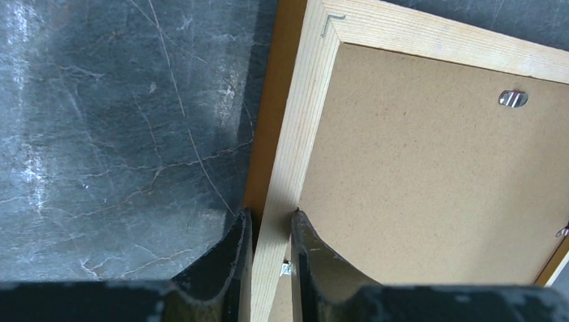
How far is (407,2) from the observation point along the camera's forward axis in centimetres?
14.6

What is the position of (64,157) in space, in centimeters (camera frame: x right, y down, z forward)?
(-7.2, -0.1, 11.3)

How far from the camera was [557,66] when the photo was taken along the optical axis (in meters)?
0.185

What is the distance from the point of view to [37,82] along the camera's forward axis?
0.333ft

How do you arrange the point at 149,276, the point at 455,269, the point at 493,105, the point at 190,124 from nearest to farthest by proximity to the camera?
the point at 190,124 < the point at 149,276 < the point at 493,105 < the point at 455,269

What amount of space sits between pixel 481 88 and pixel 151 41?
0.157 meters

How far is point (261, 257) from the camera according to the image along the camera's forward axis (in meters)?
0.151

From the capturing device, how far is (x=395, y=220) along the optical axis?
0.200 metres

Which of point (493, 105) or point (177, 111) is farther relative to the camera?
point (493, 105)

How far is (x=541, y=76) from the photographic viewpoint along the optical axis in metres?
0.184

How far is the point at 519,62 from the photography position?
0.553 feet

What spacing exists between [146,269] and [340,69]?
0.116 meters

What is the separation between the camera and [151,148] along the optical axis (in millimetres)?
125

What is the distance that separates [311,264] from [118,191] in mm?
80

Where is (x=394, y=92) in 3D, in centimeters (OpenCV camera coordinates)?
(4.8, -3.0, 15.6)

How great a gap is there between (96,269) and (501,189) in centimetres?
24.5

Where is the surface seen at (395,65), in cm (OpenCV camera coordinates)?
(4.6, -4.0, 14.9)

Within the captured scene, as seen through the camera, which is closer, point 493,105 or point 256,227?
point 256,227

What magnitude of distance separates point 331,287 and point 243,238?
43 millimetres

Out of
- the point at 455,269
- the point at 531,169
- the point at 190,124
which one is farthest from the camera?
the point at 455,269

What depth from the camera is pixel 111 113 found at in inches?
4.49

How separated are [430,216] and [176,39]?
0.576ft

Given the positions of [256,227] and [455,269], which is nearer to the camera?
[256,227]
